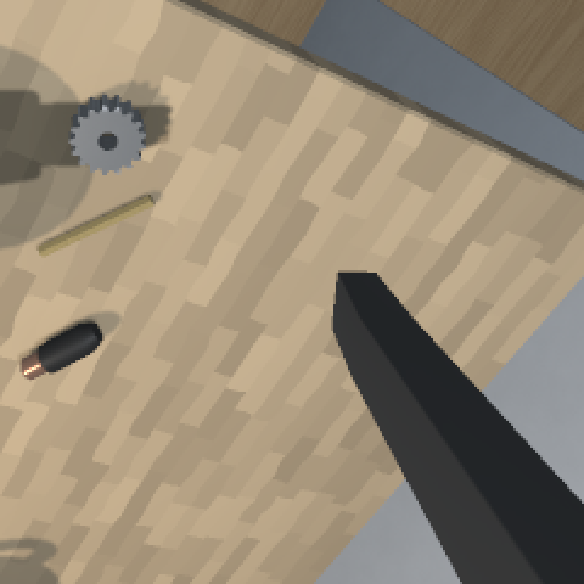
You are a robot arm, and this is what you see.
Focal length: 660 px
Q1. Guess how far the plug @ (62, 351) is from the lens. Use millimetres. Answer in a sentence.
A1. The estimated depth of the plug @ (62, 351) from the camera is 337 mm.

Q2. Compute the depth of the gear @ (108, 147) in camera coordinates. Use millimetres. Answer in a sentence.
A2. The estimated depth of the gear @ (108, 147) from the camera is 276 mm.

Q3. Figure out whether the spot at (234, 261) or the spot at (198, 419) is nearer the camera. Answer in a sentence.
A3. Of the spot at (234, 261) and the spot at (198, 419), the one nearer the lens is the spot at (234, 261).

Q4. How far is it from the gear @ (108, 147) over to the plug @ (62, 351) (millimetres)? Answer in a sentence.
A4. distance from the gear @ (108, 147) to the plug @ (62, 351) is roughly 117 mm

